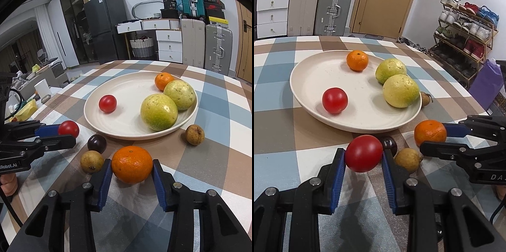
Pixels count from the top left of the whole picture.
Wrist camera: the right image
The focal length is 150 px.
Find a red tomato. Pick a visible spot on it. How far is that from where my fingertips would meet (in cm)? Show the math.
Where the fingertips would meet: at (363, 153), depth ≈ 13.1 cm
Red tomato: at (334, 100), depth ≈ 16.4 cm
Ahead = object depth - fingertip depth = 16.4 - 13.1 = 3.3 cm
Right of the fingertips ≈ -3.2 cm
Down from the fingertips ≈ -5.0 cm
Total distance = √(ahead² + right² + down²) = √(3.3² + (-3.2)² + (-5.0)²) = 6.8 cm
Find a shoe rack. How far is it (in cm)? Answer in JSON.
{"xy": [465, 42], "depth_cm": 114.5}
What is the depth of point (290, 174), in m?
0.118
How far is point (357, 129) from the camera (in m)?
0.144
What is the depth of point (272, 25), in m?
1.334
